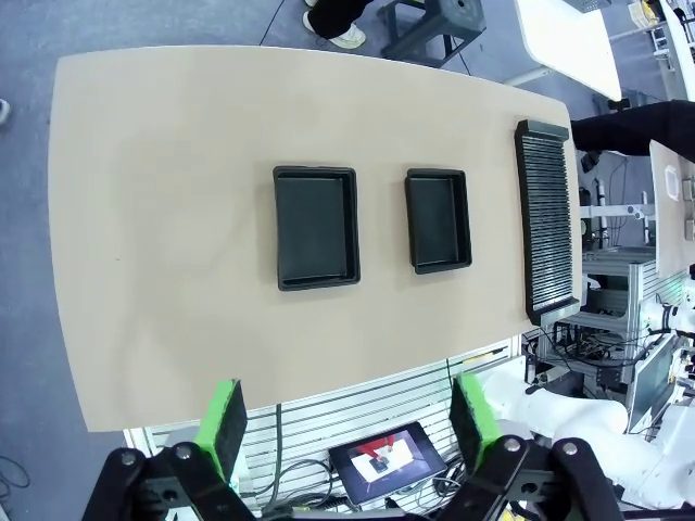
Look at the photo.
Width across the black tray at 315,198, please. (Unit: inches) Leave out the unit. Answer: 5.0
